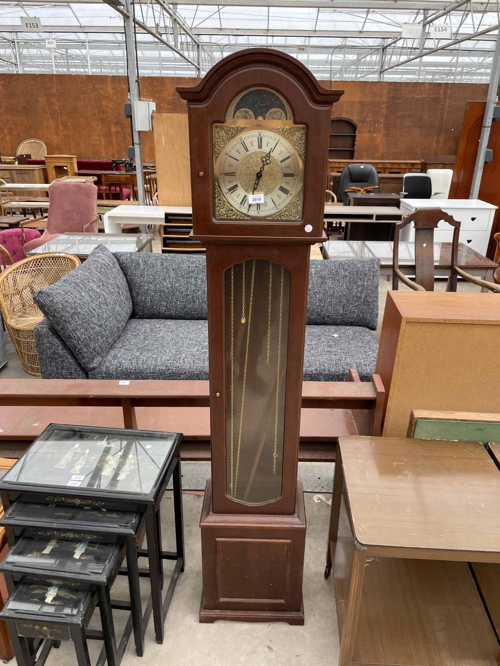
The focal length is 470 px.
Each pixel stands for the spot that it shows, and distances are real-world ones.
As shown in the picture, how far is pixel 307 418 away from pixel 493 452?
84 cm

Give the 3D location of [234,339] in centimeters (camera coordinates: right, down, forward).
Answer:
(-4, 2, 134)

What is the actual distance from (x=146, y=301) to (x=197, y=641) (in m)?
2.07

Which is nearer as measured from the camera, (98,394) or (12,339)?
(98,394)

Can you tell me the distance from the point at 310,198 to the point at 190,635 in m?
1.47

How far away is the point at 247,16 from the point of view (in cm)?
945

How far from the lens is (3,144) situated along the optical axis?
36.1 ft

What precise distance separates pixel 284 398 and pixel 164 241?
337 cm

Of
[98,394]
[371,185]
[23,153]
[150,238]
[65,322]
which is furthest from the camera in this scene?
[23,153]

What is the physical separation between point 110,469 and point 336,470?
2.53 feet

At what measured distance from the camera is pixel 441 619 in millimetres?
1558

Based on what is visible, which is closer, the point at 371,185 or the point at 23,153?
the point at 371,185

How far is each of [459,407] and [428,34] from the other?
7566 mm

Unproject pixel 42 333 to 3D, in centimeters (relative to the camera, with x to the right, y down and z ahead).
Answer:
(-106, 0, 240)

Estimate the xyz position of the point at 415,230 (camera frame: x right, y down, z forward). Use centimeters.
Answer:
(124, -77, 354)

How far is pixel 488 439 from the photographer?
156cm

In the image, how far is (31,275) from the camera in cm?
343

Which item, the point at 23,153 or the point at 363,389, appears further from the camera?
the point at 23,153

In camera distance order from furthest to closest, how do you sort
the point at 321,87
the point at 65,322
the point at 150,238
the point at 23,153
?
1. the point at 23,153
2. the point at 150,238
3. the point at 65,322
4. the point at 321,87

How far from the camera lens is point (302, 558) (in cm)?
155

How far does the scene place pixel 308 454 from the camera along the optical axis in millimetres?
2004

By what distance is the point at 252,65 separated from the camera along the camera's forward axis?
104 centimetres

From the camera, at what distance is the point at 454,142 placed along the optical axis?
33.4 ft
